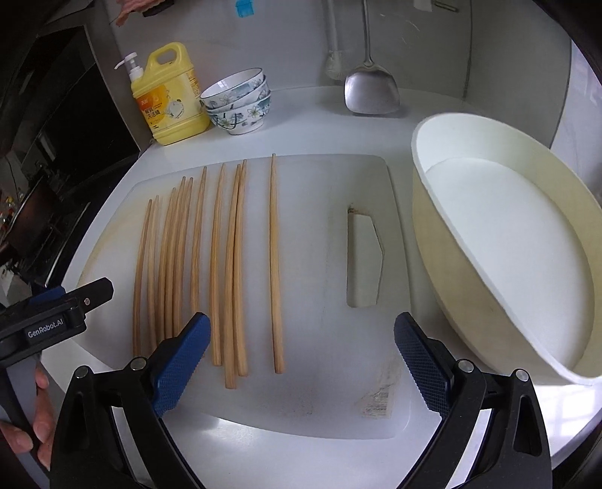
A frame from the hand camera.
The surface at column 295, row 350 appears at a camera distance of one hundred forty-four millimetres.
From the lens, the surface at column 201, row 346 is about ninety-seven millimetres away.
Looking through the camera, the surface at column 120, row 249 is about two hundred twenty-eight millimetres away.
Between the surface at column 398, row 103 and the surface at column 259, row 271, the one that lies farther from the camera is the surface at column 398, row 103.
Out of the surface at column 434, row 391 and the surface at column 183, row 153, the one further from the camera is the surface at column 183, row 153.
